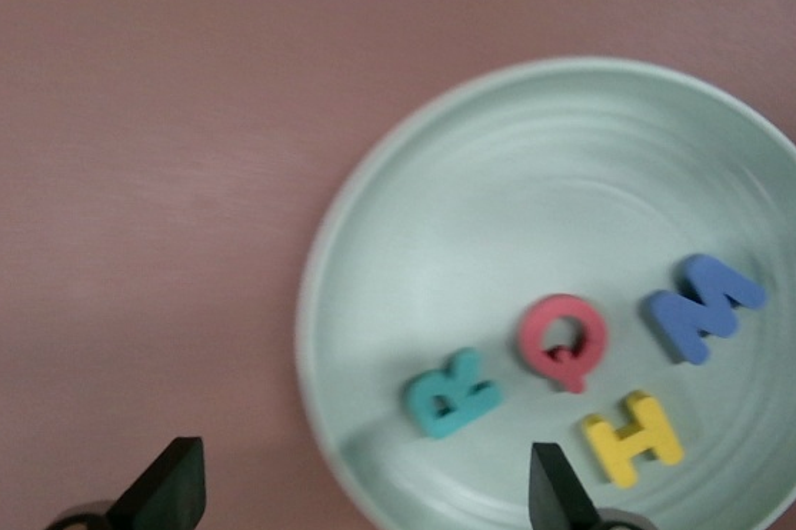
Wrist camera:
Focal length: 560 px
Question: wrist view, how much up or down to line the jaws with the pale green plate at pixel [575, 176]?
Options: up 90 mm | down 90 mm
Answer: up 90 mm

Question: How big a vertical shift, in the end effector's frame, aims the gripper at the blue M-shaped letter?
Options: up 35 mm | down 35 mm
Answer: up 35 mm

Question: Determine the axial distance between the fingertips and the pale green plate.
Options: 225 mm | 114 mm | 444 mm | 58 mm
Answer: 58 mm

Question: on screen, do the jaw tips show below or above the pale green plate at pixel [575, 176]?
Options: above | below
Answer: below

